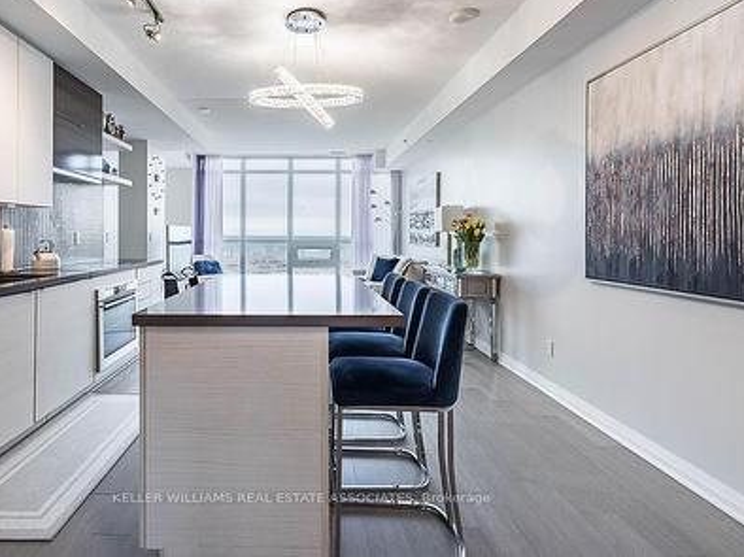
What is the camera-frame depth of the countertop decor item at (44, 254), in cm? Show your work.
Opposite edges: (46, 238), (46, 274)
Actual size across the view ≈ 23.9 cm
Size in the image = 274 - 238 = 36 px
Focal length ≈ 520 px
Distance = focal length * actual size / size in the image = 520 * 23.9 / 36 = 345.2 cm
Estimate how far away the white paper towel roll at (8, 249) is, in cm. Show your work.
Opposite edges: (8, 226), (5, 272)
Actual size across the view ≈ 29.4 cm
Size in the image = sqrt((8 - 5)^2 + (272 - 226)^2) = 46 px
Distance = focal length * actual size / size in the image = 520 * 29.4 / 46 = 332.3 cm
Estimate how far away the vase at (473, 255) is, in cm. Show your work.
Opposite edges: (473, 241), (473, 269)
Actual size across the view ≈ 28.0 cm
Size in the image = 269 - 241 = 28 px
Distance = focal length * actual size / size in the image = 520 * 28.0 / 28 = 520.0 cm
